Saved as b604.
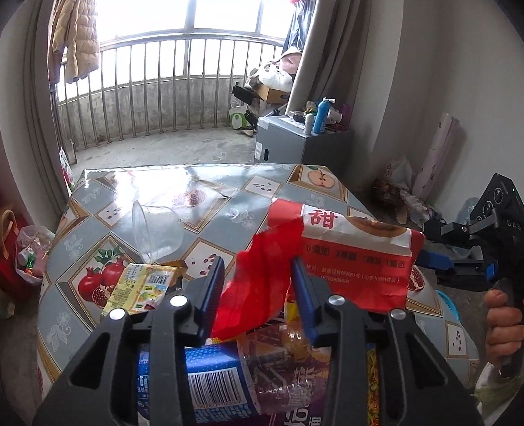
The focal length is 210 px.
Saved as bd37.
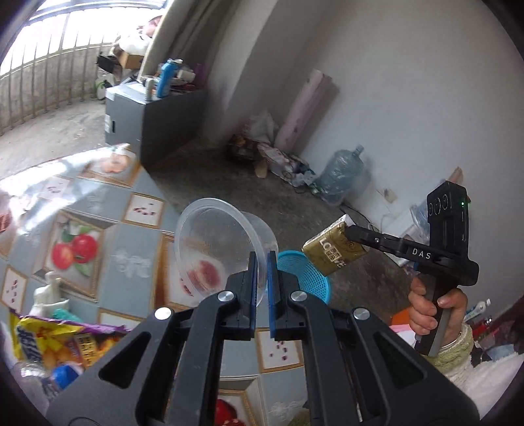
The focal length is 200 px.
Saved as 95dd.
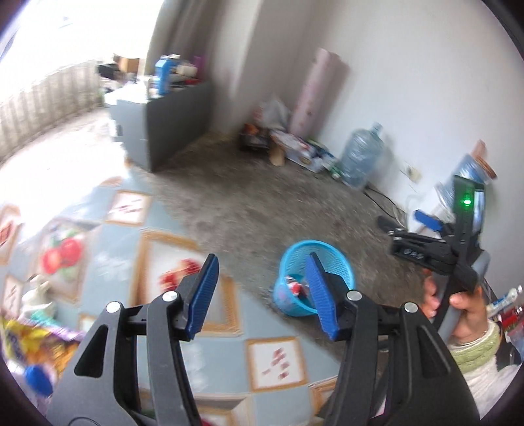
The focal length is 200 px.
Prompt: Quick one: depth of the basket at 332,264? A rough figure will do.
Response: about 68 cm

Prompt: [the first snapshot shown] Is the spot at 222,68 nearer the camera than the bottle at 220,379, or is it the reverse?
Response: the bottle at 220,379

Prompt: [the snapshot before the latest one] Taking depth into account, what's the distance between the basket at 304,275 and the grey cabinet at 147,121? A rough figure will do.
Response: about 99 cm

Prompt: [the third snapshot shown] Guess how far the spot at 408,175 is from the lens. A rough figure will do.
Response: about 124 cm

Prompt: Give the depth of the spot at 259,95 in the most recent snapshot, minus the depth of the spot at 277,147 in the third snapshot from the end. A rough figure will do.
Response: 18 cm

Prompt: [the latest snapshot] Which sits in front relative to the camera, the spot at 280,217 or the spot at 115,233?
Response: the spot at 115,233

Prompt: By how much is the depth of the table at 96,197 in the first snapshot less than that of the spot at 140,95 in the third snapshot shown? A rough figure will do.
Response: 39 cm

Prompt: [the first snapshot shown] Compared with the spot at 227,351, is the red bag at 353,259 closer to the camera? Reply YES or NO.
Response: NO

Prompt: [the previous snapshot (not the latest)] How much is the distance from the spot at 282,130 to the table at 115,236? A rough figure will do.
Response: about 148 cm

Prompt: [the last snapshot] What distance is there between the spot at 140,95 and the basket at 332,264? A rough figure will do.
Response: about 113 cm

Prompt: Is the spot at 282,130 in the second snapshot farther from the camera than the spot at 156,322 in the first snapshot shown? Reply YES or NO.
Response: YES

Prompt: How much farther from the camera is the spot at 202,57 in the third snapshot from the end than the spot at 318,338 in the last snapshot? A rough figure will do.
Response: 97 cm

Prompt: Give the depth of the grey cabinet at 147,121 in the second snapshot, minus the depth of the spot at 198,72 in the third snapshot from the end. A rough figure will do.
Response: -94 cm

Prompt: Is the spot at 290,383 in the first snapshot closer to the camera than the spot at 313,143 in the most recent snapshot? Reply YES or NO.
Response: YES

